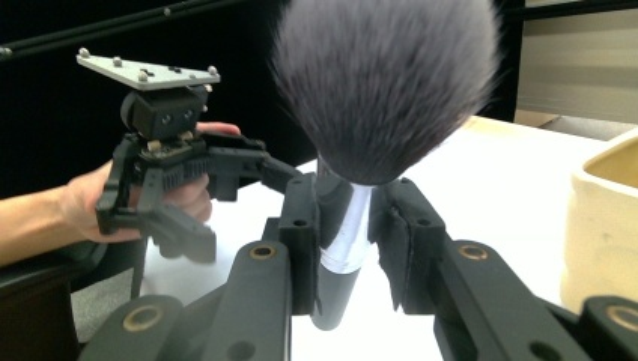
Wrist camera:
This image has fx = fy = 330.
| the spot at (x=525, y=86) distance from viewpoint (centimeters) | 138.5 |
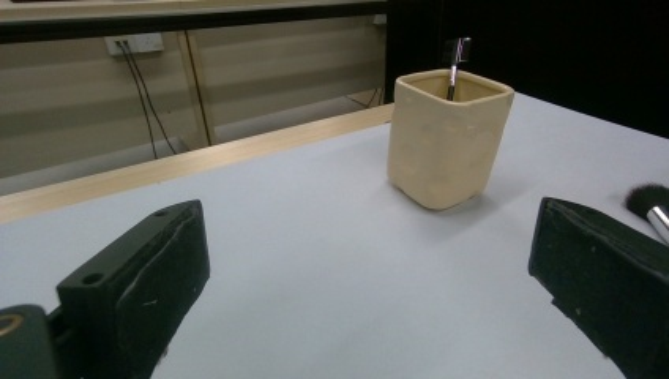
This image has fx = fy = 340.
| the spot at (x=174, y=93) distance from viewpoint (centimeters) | 132.5 |
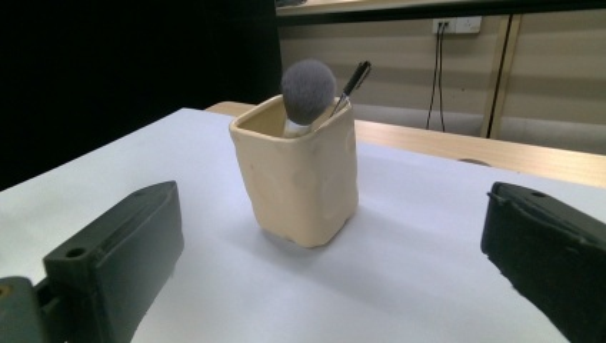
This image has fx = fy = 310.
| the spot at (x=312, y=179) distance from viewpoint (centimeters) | 22.5 |
